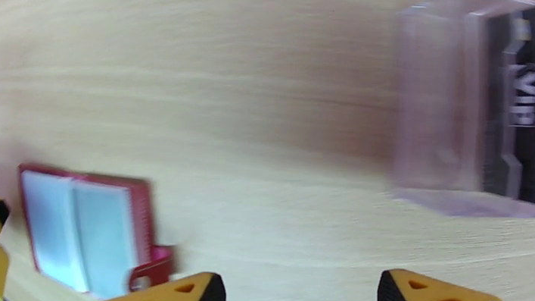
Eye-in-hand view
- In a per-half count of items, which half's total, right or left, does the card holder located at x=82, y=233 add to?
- Left.
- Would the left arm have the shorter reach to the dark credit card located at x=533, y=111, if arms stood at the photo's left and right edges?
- No.
